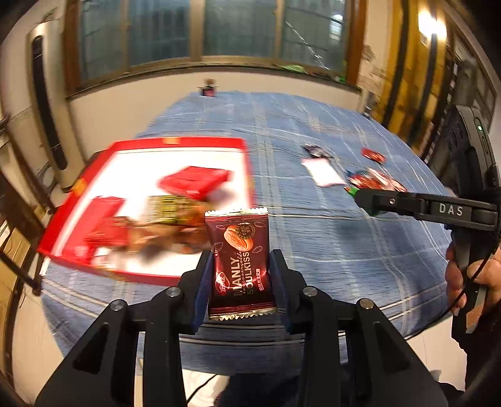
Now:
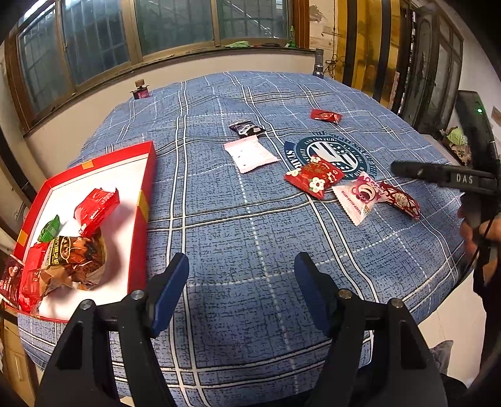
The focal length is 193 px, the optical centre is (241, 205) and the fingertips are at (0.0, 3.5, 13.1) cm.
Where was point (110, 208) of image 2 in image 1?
[221, 183]
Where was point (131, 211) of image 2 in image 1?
[231, 192]
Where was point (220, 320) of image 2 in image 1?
[318, 285]
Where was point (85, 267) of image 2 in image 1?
[199, 231]
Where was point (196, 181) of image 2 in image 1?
[282, 183]
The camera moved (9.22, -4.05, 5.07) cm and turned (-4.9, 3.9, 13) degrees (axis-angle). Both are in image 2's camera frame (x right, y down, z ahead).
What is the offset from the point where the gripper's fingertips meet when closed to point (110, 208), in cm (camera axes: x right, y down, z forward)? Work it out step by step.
In image 1: (221, 183)
Lens distortion: too large to triangulate
Estimated depth ≈ 16.8 cm
Right of the camera ≈ -13.7 cm
Down from the camera ≈ 0.3 cm
Offset = (right, down, depth) - fingertips = (-13.7, 0.3, 16.8) - (0.0, 3.5, 13.1) = (-13.7, -3.2, 3.7) cm
Between the fingers? no
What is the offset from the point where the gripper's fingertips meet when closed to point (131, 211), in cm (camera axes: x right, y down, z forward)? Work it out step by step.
In image 1: (231, 192)
Lens distortion: too large to triangulate
Estimated depth ≈ 20.6 cm
Right of the camera ≈ -13.3 cm
Down from the camera ≈ 0.7 cm
Offset = (right, down, depth) - fingertips = (-13.3, 0.7, 20.6) - (0.0, 3.5, 13.1) = (-13.3, -2.8, 7.5) cm
Between the fingers? no
